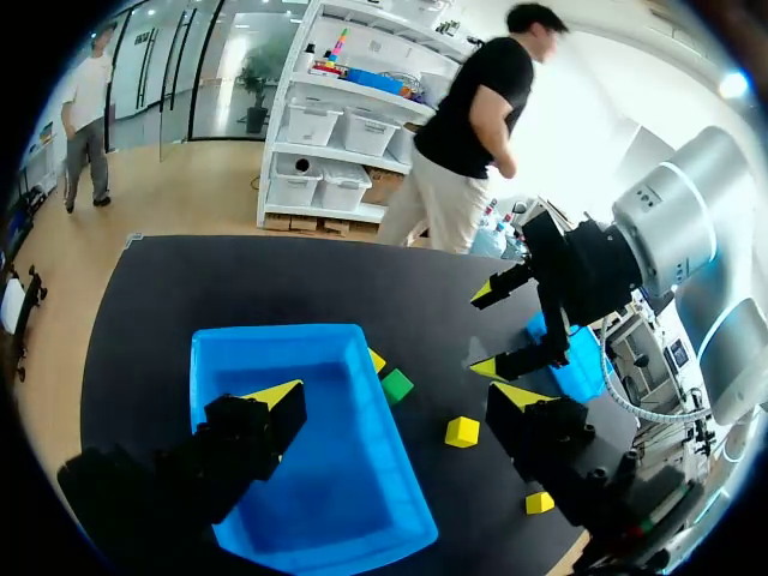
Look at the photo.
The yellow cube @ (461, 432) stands 1 in high.
